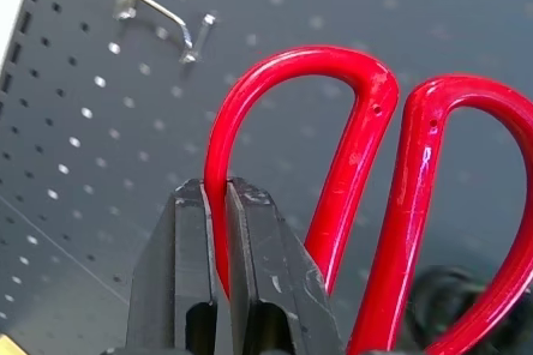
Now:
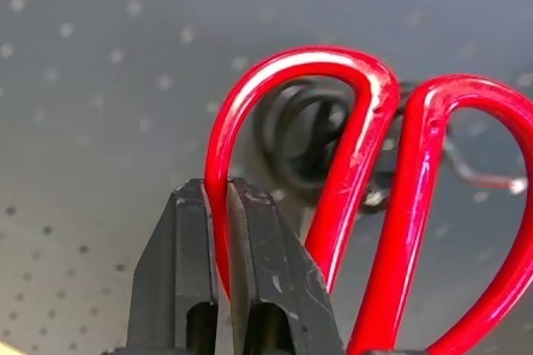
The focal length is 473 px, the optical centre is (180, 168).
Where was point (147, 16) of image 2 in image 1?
hidden
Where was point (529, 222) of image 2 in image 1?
on the gripper
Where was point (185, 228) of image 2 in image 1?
on the gripper
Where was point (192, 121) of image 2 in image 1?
[347, 282]
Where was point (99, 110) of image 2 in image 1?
hidden
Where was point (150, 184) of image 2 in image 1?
hidden
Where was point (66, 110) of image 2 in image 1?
hidden
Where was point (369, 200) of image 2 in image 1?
out of view
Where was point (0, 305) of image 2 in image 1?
out of view
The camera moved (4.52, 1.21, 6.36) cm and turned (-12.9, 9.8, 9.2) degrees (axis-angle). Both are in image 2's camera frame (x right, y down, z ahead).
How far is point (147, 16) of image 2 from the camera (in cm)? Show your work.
Match in image 1: hidden, so can't triangulate
Depth by eye ≈ 19.4 cm
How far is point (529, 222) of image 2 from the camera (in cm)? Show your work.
Match in image 1: it moves with the camera, so can't triangulate
Depth by eye ≈ 11.0 cm
